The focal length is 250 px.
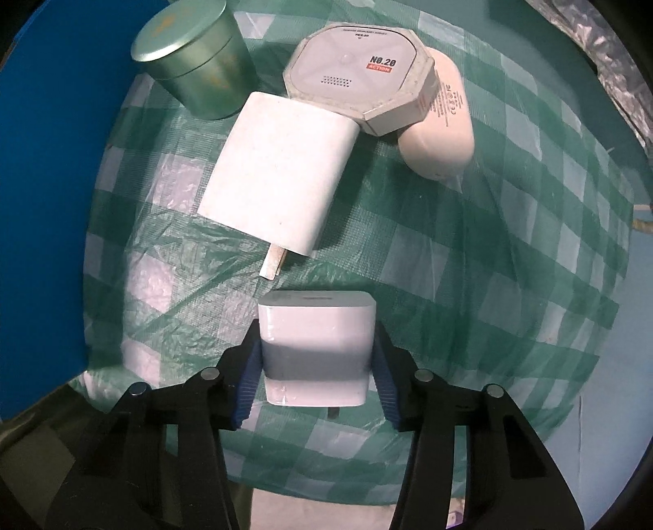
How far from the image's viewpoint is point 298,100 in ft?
0.278

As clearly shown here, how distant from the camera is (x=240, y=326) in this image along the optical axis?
4.80 inches

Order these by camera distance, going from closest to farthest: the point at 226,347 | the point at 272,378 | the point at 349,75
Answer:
the point at 349,75
the point at 272,378
the point at 226,347

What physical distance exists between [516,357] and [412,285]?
10.1 centimetres

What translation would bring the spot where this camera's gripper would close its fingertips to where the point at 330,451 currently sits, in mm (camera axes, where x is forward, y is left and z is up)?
(1, -8, -84)

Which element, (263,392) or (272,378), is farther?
(263,392)

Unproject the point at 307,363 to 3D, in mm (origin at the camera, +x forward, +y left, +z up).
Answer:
(100, 4, -41)

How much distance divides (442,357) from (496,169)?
112 millimetres

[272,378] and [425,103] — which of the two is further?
[272,378]

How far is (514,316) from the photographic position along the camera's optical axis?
11.8 centimetres

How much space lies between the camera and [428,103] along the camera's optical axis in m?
0.079

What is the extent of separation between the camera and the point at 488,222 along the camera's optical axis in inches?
4.44

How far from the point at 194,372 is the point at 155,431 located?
0.078 meters

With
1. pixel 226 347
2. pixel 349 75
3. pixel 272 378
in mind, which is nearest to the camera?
pixel 349 75

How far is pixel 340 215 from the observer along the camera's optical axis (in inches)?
4.52

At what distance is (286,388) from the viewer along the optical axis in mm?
102

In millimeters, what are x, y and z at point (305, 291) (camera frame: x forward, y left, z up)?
(117, 5, -13)

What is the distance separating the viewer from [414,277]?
117mm

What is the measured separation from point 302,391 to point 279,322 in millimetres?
35

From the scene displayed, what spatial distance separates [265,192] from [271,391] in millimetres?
85

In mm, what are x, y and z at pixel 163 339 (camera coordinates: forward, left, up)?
(124, 90, -44)

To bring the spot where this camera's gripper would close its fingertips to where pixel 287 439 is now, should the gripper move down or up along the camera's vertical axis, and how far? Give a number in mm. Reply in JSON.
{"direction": "down", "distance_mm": 73}

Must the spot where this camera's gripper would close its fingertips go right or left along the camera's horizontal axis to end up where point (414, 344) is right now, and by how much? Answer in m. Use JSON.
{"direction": "right", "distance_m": 0.050}

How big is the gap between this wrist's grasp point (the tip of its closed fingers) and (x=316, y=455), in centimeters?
8.9

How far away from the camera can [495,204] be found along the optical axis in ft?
0.366

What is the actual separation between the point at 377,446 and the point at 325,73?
0.663 feet

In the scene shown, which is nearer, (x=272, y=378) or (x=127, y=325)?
(x=272, y=378)
